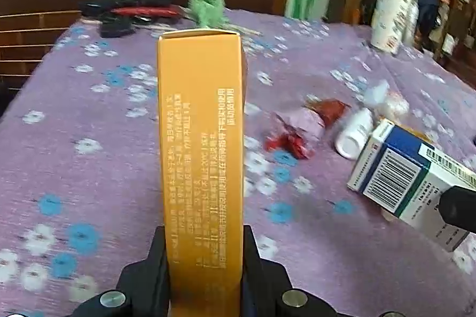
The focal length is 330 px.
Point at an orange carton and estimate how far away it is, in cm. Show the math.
Pixel: (201, 64)
Opposite edges: (162, 187), (242, 187)
Apparent span = 242 − 162 = 80 px
Physical span ≈ 2.3 cm
Distance = focal length × physical span ÷ apparent span = 330 × 2.3 ÷ 80 = 9.5 cm
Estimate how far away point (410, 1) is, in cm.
59.5
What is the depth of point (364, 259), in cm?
22.2
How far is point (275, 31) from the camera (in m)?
0.68
